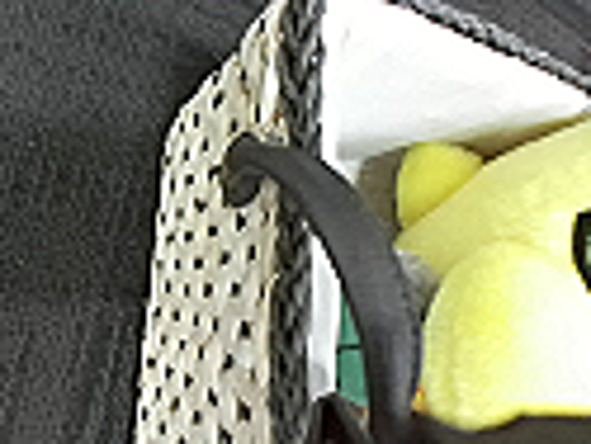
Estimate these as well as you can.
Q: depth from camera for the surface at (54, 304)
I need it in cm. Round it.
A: Roughly 25 cm.
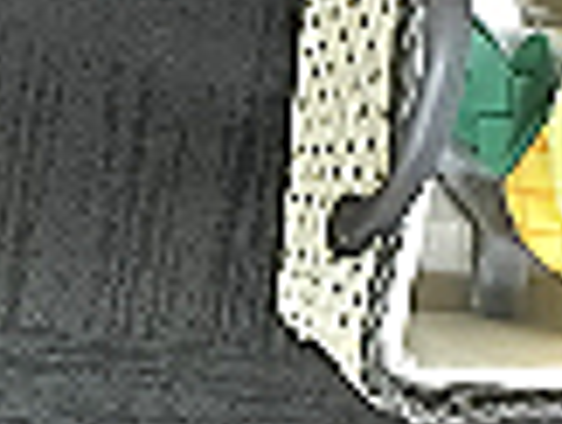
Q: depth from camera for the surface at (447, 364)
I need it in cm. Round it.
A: Roughly 26 cm.
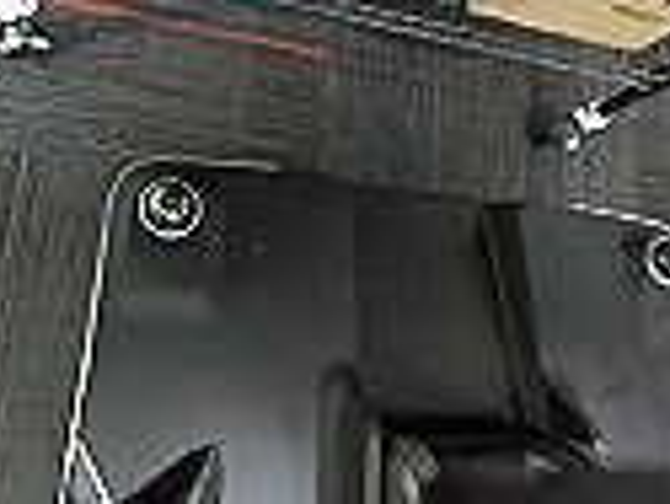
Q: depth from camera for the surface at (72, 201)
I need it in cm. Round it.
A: Roughly 64 cm.
